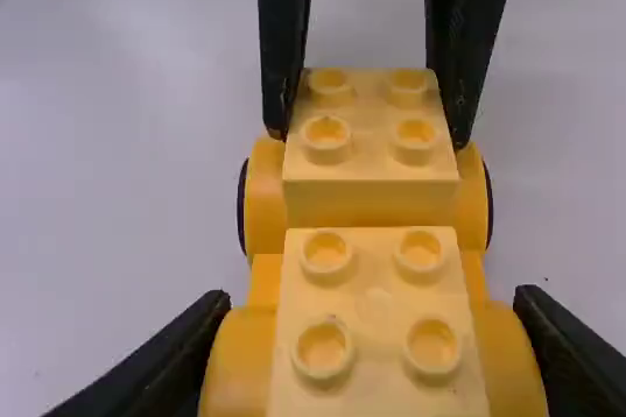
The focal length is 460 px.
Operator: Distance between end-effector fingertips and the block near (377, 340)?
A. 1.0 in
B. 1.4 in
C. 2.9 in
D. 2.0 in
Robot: A
